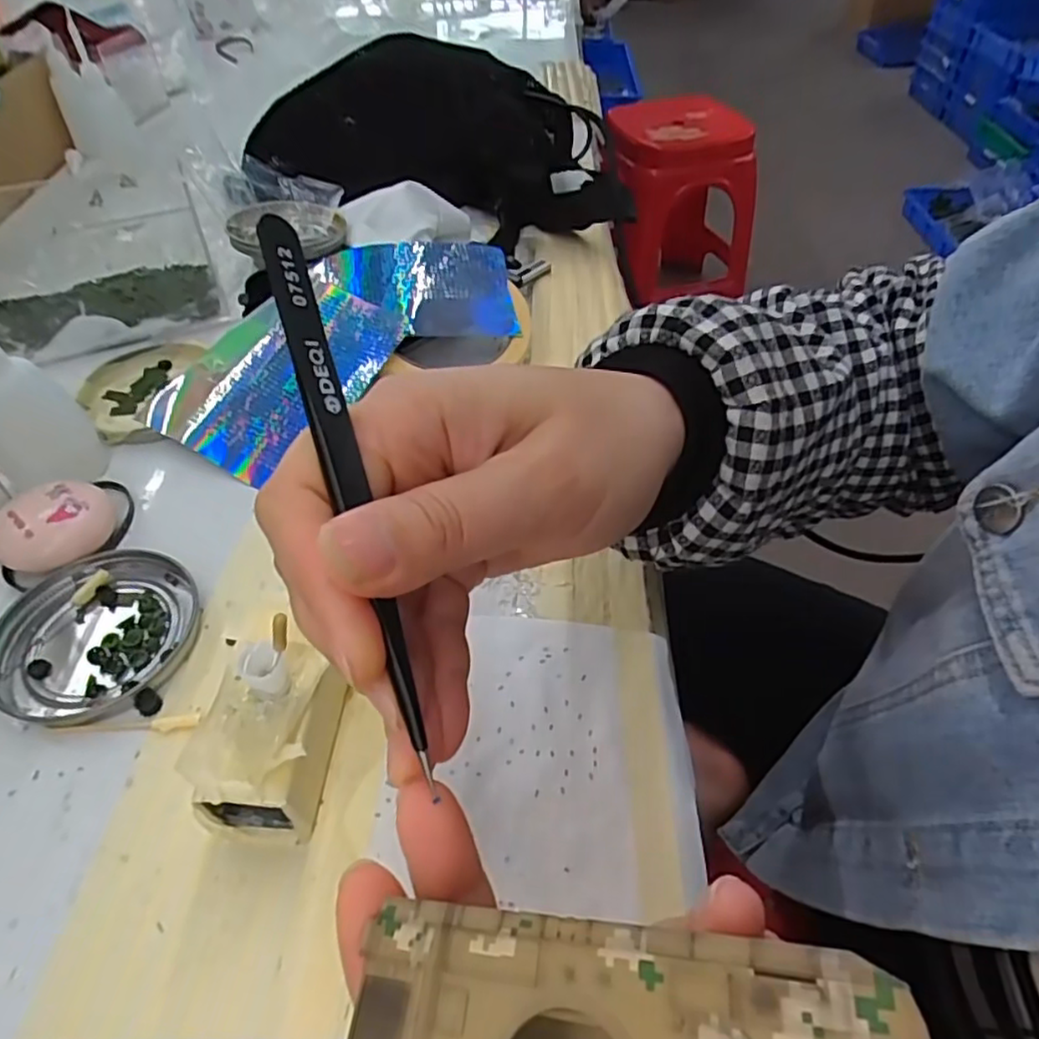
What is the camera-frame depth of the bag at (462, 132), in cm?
52.4
